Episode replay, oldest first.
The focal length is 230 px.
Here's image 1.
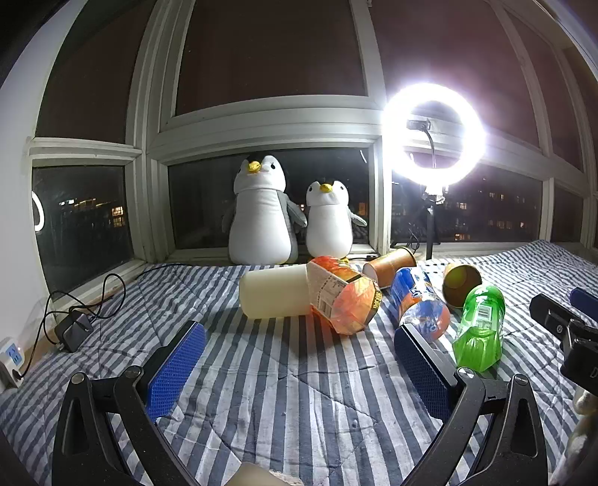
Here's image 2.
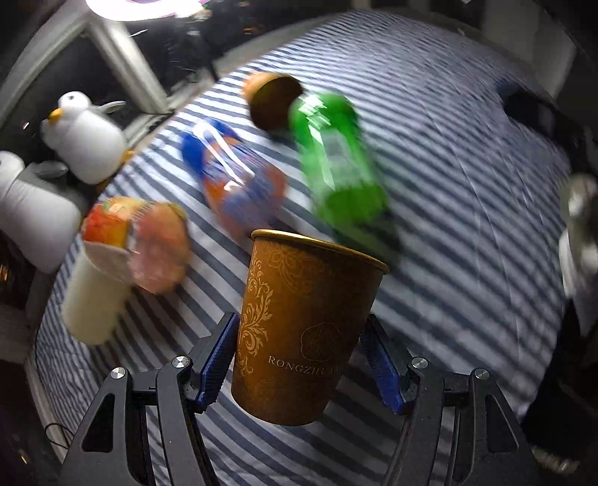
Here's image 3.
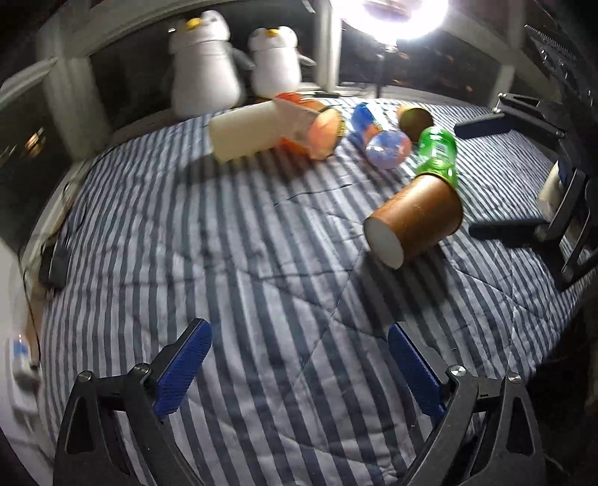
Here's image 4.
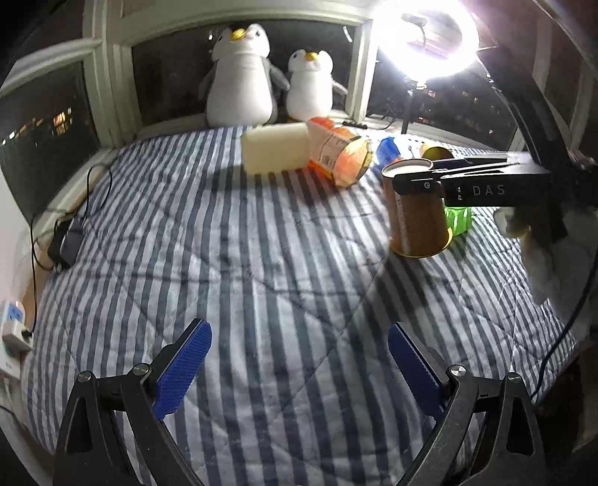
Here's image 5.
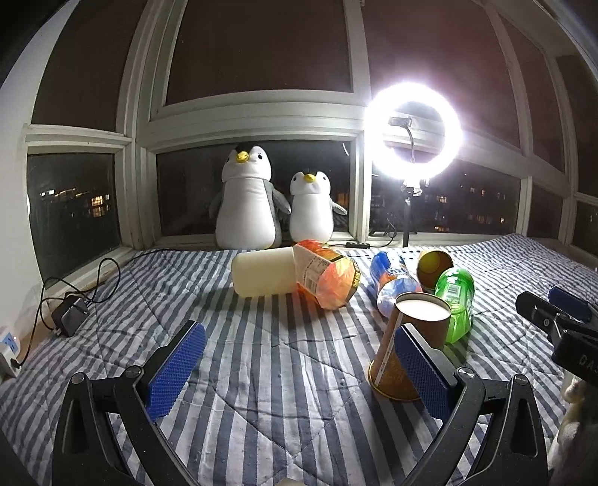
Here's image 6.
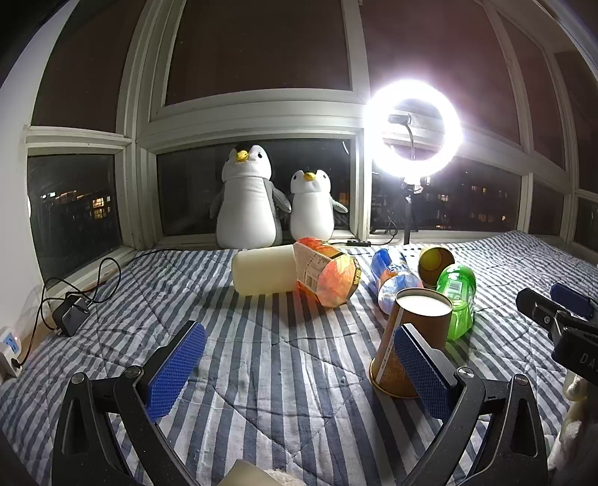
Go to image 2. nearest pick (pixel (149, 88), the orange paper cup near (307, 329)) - The orange paper cup near (307, 329)
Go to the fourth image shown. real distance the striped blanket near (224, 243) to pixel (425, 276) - 22 cm
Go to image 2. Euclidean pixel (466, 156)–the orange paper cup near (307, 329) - 26 cm
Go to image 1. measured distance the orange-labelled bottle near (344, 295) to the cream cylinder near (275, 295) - 10 cm
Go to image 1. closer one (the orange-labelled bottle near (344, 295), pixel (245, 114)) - The orange-labelled bottle near (344, 295)
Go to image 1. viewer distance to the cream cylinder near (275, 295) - 30 cm
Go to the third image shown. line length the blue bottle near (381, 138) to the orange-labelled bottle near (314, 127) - 9 cm
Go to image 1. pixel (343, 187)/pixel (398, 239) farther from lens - Pixel (398, 239)
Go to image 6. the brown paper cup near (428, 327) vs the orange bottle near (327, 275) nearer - The brown paper cup
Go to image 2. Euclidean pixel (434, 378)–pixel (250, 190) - 16 cm
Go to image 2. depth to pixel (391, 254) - 18 cm
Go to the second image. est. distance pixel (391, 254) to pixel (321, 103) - 14 cm
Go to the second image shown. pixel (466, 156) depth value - 20 cm
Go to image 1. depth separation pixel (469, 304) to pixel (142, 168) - 32 cm
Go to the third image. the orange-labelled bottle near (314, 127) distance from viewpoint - 25 cm
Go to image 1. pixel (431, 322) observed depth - 23 cm
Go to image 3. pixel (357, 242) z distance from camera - 22 cm
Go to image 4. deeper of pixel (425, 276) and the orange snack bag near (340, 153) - The orange snack bag near (340, 153)
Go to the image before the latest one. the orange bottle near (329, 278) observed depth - 30 cm
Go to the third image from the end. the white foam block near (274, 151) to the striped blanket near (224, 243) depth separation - 6 cm
